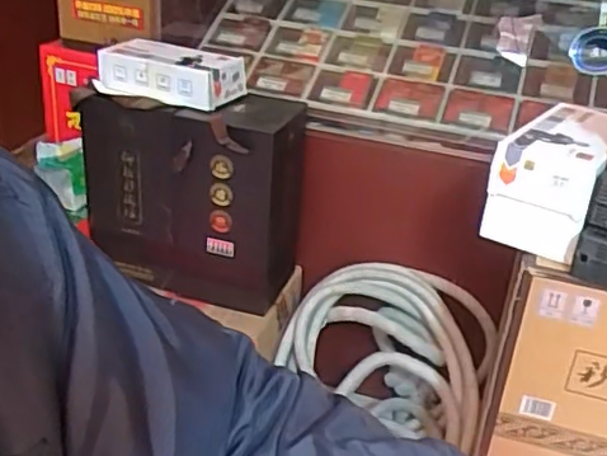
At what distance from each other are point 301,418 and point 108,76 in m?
0.96

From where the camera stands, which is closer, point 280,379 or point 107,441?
point 107,441

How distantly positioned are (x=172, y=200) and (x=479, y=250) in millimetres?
563

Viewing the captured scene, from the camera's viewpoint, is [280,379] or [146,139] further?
[146,139]

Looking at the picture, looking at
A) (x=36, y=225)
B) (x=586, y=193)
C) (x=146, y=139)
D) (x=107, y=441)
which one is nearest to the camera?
(x=36, y=225)

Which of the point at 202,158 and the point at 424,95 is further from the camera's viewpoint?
the point at 424,95

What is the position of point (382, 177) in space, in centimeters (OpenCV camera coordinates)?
(14.7, -9.4, 133.5)

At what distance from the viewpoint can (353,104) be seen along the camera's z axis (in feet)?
4.25

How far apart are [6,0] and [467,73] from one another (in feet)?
4.54

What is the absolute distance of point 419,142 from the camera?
4.208 ft

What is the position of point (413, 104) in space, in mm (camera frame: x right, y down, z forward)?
(195, -219, 1283)

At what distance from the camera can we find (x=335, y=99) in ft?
4.27

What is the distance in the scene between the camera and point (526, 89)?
131.2cm

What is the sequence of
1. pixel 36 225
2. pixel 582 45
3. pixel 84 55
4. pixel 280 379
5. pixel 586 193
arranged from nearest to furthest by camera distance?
1. pixel 36 225
2. pixel 280 379
3. pixel 586 193
4. pixel 582 45
5. pixel 84 55

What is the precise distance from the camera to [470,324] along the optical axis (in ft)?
4.45

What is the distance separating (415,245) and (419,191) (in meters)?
0.11

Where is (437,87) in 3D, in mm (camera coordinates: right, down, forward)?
(244, -256, 1312)

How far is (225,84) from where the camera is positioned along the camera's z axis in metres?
1.21

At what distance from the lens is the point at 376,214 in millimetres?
1373

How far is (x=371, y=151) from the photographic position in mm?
1320

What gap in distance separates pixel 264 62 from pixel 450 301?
574mm

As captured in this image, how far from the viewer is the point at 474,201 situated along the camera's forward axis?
130.5cm

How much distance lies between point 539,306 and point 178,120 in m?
0.64
